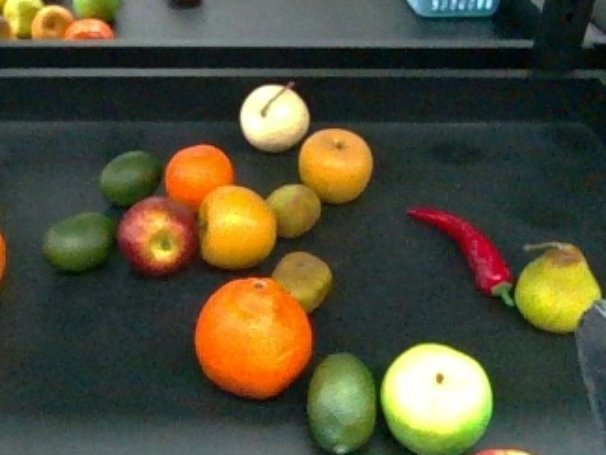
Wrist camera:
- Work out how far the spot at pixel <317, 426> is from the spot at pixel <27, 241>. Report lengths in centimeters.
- 38.9 centimeters
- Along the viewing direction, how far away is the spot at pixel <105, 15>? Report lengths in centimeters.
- 133.5 centimeters
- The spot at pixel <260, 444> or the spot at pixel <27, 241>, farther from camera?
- The spot at pixel <27, 241>
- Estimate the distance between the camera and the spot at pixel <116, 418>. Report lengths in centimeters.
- 61.4 centimeters
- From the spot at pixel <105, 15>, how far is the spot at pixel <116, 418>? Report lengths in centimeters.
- 93.5 centimeters
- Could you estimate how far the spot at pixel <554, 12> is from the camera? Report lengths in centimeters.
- 105.1 centimeters
